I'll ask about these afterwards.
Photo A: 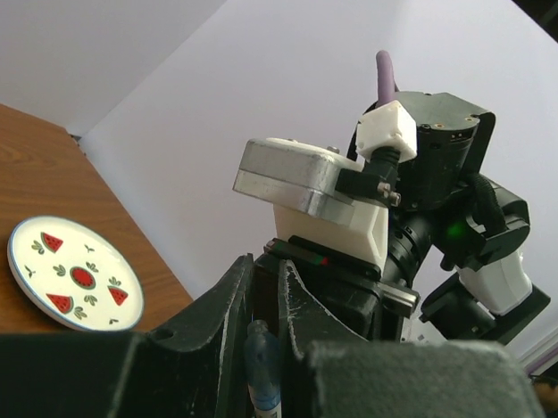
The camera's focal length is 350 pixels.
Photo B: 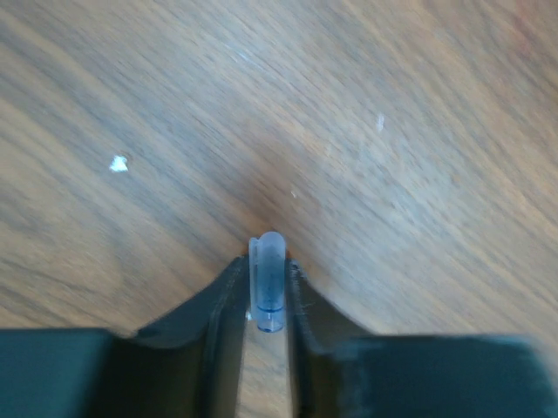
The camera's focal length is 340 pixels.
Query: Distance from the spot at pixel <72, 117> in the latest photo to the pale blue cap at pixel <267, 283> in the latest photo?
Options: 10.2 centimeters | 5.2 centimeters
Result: 10.2 centimeters
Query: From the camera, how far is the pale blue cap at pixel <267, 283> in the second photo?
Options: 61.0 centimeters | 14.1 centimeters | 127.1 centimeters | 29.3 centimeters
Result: 14.1 centimeters
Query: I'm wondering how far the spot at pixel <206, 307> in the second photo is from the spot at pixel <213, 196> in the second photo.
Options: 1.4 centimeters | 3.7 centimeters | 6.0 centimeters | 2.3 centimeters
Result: 6.0 centimeters
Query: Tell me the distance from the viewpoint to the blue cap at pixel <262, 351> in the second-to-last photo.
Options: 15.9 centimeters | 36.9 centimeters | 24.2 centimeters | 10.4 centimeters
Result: 10.4 centimeters
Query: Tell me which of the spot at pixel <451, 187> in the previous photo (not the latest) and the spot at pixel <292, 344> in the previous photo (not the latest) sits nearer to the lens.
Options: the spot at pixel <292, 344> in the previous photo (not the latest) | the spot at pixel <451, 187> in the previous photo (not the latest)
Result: the spot at pixel <292, 344> in the previous photo (not the latest)
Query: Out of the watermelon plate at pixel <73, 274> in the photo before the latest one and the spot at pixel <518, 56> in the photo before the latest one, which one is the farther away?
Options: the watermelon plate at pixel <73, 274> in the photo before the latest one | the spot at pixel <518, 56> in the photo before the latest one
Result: the spot at pixel <518, 56> in the photo before the latest one
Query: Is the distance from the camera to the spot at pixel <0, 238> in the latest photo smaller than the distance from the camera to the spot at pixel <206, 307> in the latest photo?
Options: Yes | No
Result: No
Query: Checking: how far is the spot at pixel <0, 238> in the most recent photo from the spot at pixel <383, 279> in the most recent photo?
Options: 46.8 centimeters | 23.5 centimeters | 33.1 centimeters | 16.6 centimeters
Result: 16.6 centimeters
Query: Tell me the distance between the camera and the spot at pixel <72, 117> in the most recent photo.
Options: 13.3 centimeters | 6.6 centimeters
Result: 13.3 centimeters
